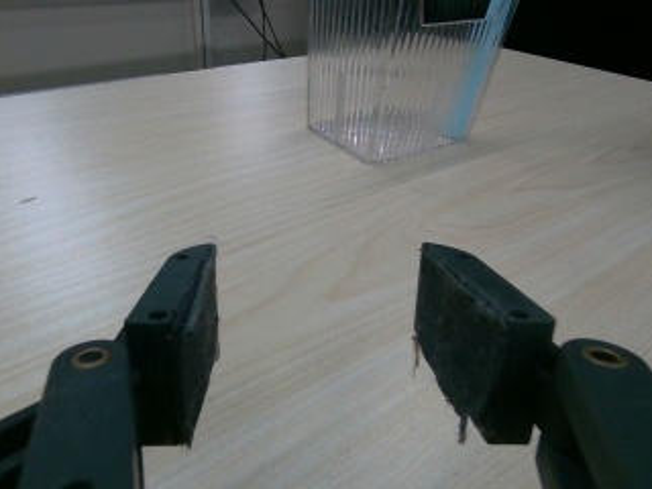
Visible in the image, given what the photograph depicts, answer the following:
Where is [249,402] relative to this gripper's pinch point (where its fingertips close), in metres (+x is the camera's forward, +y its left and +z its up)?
(0.028, 0.024, -0.045)

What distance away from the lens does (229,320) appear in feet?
0.555

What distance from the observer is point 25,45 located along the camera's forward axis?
1.204m

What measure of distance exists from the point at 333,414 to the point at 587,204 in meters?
0.217

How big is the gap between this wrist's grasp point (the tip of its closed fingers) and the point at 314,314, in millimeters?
68

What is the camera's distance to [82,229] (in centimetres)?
20.7

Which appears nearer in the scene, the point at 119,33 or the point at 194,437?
the point at 194,437

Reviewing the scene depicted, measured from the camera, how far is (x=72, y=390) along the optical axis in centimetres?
5.7

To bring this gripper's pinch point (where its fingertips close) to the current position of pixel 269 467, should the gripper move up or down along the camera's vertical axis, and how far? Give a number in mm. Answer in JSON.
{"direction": "down", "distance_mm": 58}

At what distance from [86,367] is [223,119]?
30.9 centimetres

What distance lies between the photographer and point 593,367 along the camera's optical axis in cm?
6.6

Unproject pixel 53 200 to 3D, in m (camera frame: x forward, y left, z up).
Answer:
(0.227, 0.149, 0.024)

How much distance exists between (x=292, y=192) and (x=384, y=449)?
158 millimetres

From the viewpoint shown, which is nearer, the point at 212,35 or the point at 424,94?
the point at 424,94

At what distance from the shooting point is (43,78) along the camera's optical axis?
127.8 cm

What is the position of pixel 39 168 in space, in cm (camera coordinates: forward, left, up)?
(25.5, 17.7, 4.7)

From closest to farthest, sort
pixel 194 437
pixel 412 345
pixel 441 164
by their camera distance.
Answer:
1. pixel 194 437
2. pixel 412 345
3. pixel 441 164

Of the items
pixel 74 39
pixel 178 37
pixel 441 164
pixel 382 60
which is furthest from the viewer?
pixel 178 37

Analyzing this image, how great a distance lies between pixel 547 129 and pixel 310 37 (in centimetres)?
21.0

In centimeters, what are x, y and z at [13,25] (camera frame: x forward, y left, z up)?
(116.0, 89.0, 62.6)

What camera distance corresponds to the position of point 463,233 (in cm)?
23.8

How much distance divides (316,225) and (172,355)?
165 mm

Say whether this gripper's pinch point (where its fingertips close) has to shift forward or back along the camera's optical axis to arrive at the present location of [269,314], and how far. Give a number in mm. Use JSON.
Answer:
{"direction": "forward", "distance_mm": 62}

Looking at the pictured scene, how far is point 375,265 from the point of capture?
0.208 metres

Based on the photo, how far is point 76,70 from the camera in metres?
1.321

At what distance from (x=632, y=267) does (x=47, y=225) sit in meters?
0.288

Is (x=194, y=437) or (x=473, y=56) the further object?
(x=473, y=56)
